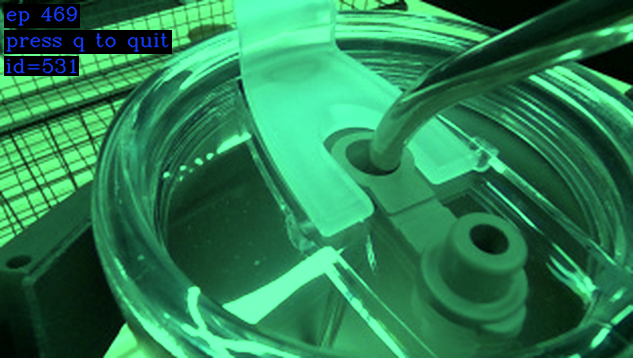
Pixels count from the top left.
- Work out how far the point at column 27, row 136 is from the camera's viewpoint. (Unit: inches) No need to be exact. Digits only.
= 13
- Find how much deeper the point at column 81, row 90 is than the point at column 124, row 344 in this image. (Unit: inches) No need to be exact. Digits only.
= 7
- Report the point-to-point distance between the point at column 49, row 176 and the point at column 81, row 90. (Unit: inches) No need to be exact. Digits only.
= 5
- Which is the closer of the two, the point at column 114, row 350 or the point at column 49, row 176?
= point at column 114, row 350
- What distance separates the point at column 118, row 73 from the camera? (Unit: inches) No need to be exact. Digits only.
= 16
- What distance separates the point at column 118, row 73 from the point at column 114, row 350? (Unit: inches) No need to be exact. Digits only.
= 11
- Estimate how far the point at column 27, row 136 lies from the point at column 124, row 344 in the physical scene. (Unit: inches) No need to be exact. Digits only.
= 8
